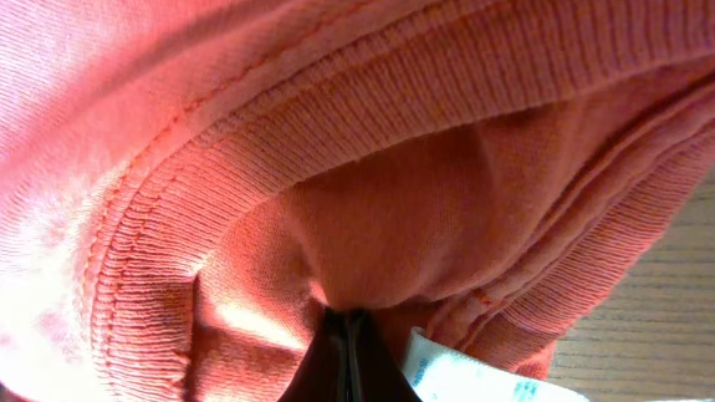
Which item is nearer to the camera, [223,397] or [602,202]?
[602,202]

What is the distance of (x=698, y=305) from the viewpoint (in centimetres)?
10.2

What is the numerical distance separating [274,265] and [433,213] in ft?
0.125

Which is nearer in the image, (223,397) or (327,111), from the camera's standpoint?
(327,111)

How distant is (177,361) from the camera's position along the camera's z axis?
10.1 centimetres

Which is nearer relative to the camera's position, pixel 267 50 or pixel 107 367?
pixel 267 50

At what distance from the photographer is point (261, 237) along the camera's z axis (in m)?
0.091

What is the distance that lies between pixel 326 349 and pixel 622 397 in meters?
0.100

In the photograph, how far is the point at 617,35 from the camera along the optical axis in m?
0.070

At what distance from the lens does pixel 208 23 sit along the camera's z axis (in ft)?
0.259

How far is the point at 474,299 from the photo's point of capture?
3.82 inches

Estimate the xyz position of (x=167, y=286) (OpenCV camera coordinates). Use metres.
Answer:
(-0.045, 0.020, 0.095)

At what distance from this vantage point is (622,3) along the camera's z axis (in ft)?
0.226

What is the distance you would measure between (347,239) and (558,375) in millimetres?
83

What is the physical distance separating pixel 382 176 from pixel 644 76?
53 millimetres

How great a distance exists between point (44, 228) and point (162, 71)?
0.053 metres

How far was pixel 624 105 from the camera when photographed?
79 mm

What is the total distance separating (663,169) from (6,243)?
0.511 ft

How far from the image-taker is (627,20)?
7.0 cm

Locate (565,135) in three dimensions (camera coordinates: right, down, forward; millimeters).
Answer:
(41, -13, 80)

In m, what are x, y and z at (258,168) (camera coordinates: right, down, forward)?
(-0.021, -0.007, 0.082)
